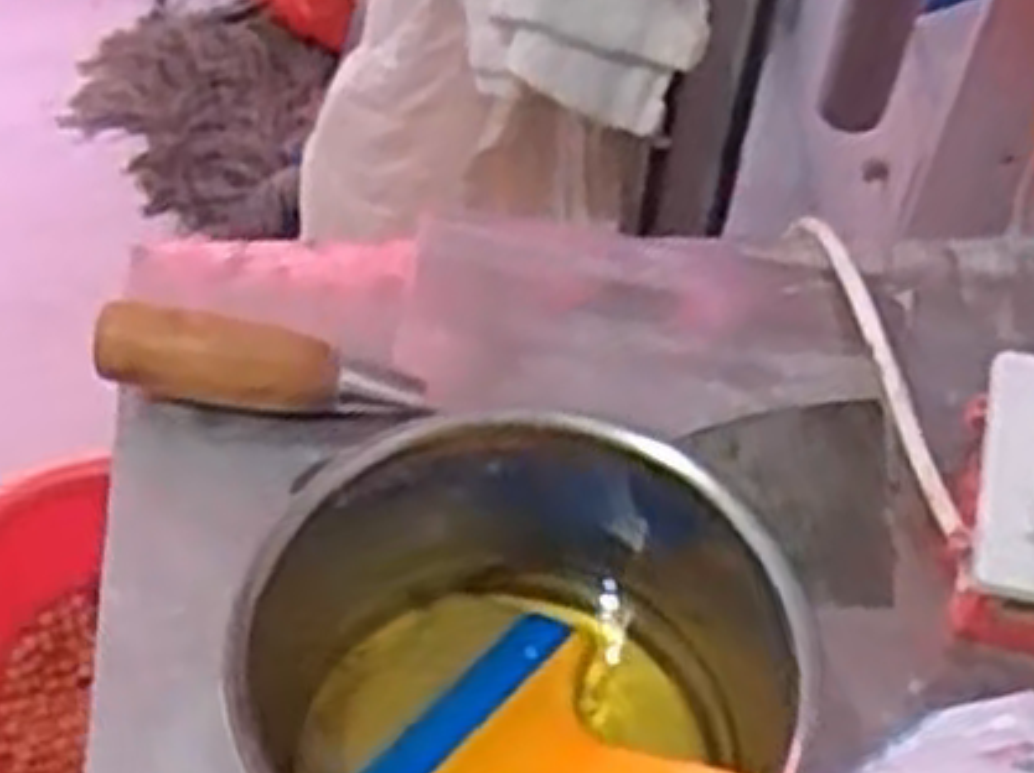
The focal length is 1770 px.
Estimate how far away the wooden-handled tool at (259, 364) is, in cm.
62.1
